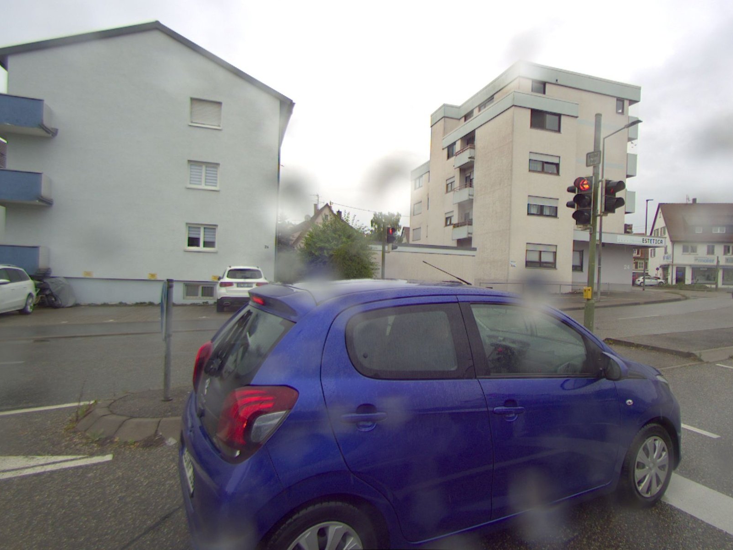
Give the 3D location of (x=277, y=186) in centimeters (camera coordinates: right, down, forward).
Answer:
(-403, -391, 2119)

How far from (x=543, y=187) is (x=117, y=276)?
81.6 feet

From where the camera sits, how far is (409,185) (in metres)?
51.8

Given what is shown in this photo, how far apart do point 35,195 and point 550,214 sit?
2743cm

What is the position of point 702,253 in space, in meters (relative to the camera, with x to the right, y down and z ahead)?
(49.95, -3.07, 63.74)

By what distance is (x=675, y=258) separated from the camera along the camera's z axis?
64.7m

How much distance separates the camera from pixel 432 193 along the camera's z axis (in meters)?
40.6

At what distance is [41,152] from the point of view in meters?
18.7

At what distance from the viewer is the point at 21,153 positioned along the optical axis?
60.9 ft

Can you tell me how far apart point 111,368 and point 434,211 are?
91.7 feet

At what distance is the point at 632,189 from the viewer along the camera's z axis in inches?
1323

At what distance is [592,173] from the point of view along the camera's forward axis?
25.4ft

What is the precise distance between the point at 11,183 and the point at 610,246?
35079 mm

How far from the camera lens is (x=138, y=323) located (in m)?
19.8

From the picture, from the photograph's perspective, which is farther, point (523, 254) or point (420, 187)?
point (420, 187)

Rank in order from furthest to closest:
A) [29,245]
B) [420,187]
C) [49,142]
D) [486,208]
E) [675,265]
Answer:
[675,265] → [420,187] → [486,208] → [49,142] → [29,245]

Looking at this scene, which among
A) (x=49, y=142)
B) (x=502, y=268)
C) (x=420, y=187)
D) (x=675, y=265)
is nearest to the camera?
(x=49, y=142)

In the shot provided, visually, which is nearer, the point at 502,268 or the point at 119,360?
the point at 119,360

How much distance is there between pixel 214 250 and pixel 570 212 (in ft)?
53.9

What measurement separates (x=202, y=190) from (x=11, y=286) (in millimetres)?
8201

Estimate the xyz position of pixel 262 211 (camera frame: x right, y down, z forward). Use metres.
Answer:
(-4.70, -2.80, 20.99)

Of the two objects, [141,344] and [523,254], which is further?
[523,254]

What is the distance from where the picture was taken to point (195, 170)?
20.5 m
